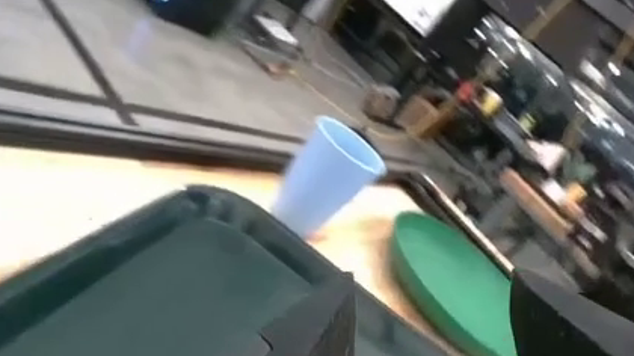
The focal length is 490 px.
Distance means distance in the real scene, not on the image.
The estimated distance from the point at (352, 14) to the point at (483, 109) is 195 cm.
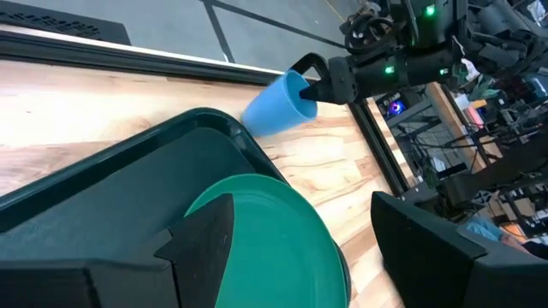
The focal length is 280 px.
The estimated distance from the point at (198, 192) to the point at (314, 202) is 22 cm.
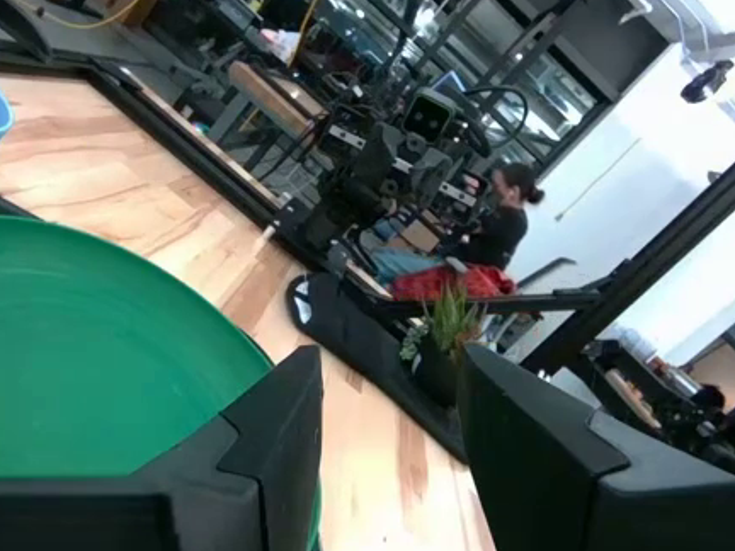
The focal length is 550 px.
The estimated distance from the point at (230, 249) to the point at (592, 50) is 477 cm.
